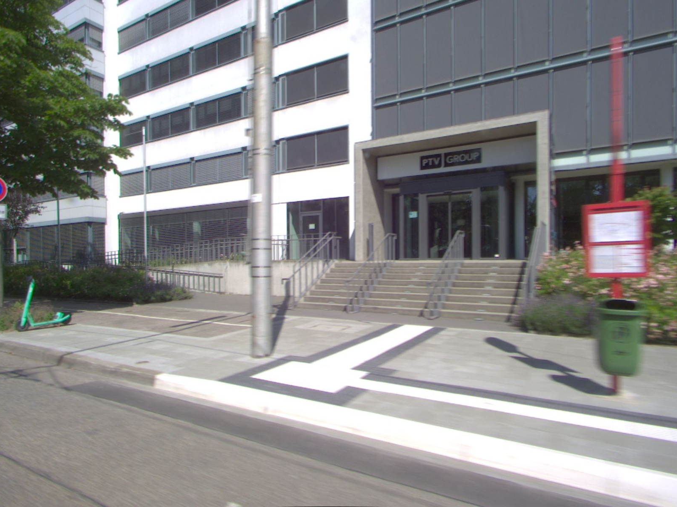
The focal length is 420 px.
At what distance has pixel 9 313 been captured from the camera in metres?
9.61

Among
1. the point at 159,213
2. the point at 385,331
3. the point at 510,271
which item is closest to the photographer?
the point at 385,331

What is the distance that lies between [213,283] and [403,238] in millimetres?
7994

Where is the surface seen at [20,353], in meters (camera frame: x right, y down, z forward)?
(-5.74, 1.74, 7.30)

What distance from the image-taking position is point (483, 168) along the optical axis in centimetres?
1496

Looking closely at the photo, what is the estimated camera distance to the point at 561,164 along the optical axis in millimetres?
14180

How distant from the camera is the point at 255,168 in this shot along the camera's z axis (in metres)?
6.24

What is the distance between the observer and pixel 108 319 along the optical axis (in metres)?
10.6

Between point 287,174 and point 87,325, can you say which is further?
point 287,174

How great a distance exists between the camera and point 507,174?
14680 millimetres

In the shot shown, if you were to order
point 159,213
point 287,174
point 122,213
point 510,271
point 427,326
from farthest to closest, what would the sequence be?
point 122,213 → point 159,213 → point 287,174 → point 510,271 → point 427,326

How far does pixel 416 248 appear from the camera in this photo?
608 inches

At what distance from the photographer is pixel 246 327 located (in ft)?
29.3

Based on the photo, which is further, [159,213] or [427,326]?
[159,213]

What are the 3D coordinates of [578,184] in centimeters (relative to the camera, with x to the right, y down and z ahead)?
(959, -263, 1694)

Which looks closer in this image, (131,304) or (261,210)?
(261,210)

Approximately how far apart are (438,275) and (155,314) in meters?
7.55

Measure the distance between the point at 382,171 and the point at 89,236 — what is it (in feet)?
68.2

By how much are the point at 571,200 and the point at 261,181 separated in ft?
56.7

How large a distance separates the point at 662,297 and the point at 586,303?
109 centimetres

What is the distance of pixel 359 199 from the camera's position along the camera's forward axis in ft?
51.0

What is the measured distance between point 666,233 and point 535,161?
4.24 meters

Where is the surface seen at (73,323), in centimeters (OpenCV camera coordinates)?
(-642, 164, 987)
